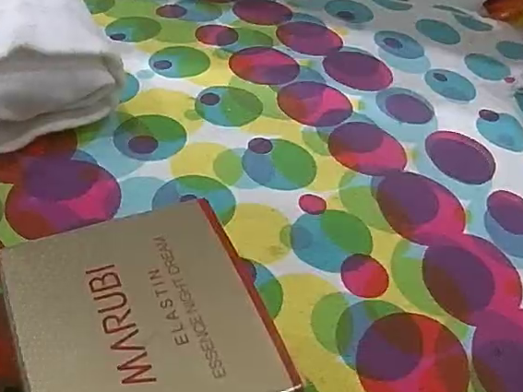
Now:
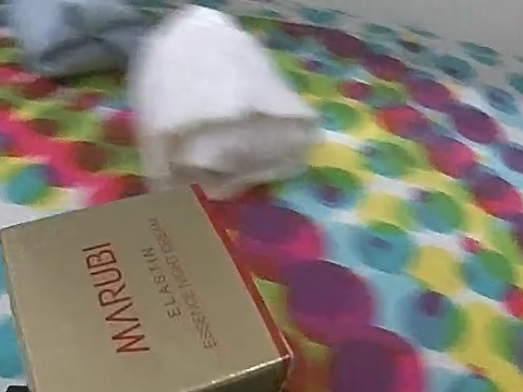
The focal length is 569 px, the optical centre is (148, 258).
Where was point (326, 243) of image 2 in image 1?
[121, 200]
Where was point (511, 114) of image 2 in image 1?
[411, 61]
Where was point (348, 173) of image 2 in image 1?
[172, 122]
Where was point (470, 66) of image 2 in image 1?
[370, 11]
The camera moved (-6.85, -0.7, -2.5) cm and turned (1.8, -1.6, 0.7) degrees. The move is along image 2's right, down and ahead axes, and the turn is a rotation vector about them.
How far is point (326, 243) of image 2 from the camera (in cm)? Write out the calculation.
In image 1: (121, 200)
Lens distortion: too large to triangulate
Depth: about 19.8 cm
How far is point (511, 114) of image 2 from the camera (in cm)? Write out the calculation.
In image 1: (411, 61)
Lens distortion: too large to triangulate
Depth: about 24.7 cm
